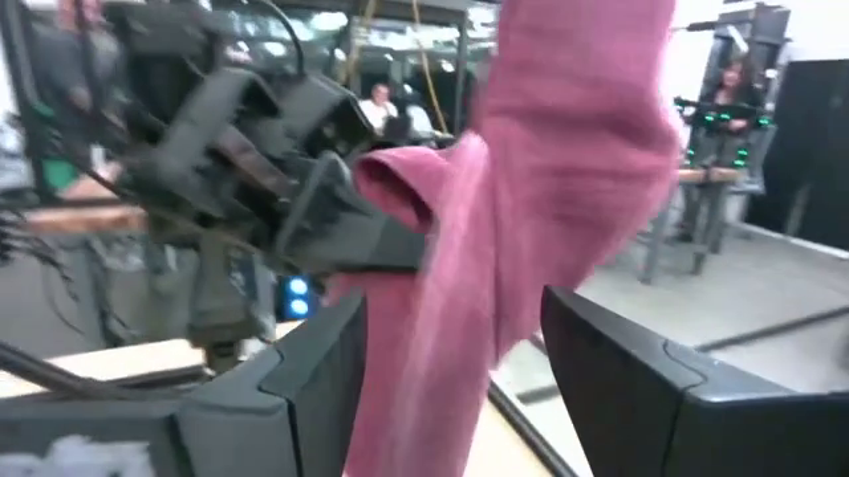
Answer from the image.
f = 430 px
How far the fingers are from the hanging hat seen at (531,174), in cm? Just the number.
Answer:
7.2
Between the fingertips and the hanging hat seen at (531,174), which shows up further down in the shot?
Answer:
the fingertips
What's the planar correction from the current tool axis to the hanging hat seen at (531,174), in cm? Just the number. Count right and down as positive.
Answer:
2.9, -2.1
